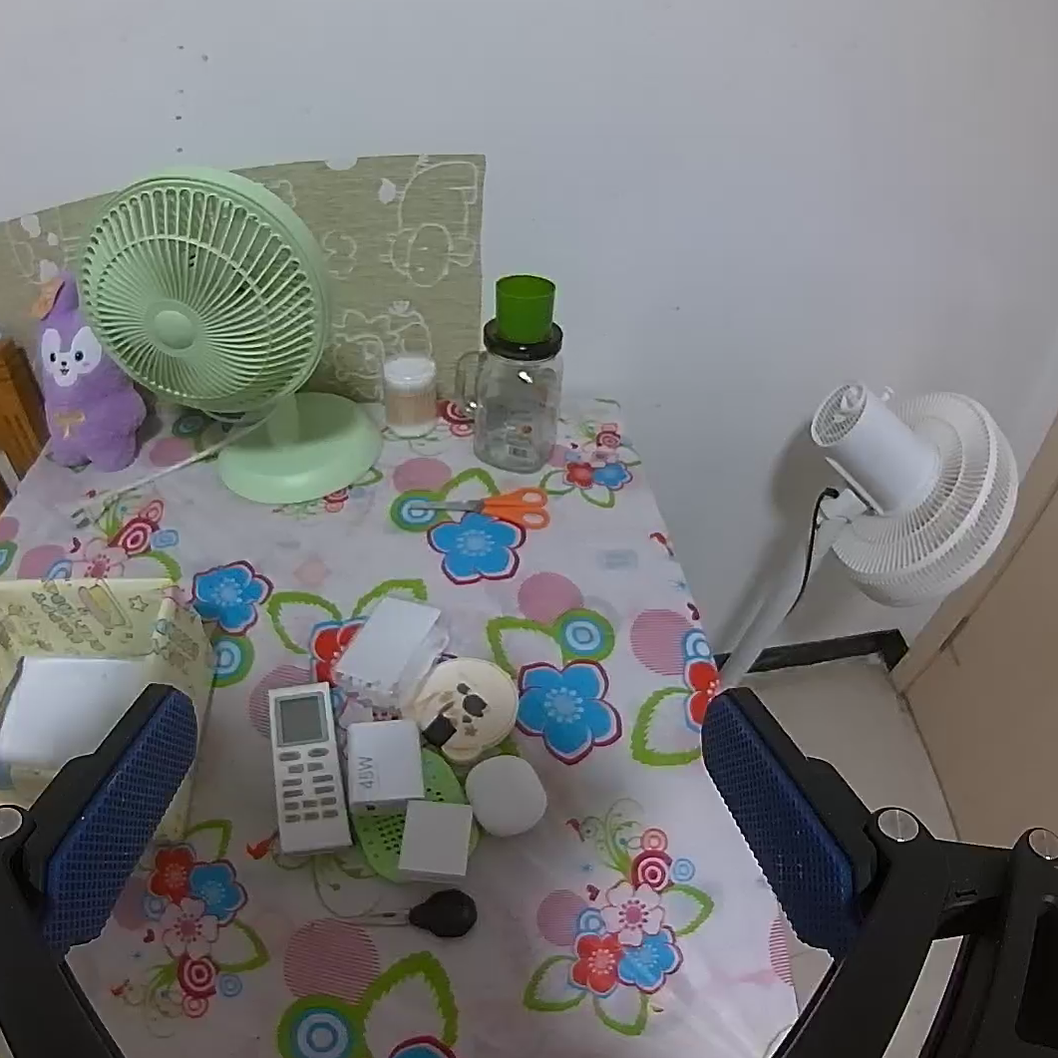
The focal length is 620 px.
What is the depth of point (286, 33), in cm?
42.3
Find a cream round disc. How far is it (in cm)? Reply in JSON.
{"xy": [473, 703], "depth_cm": 41.5}
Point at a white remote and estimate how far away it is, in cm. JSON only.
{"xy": [308, 768], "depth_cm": 36.8}
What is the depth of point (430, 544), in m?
0.540
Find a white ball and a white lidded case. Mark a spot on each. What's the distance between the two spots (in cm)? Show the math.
White ball: pixel (505, 795), depth ≈ 36.0 cm
White lidded case: pixel (393, 648), depth ≈ 42.3 cm
Gap across the image ≈ 11.2 cm
Depth gap = 42.3 − 36.0 = 6.3 cm
Distance = √(gap across the image² + depth gap²) = √(11.2² + 6.3²) = 12.9 cm
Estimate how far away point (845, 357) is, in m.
0.682
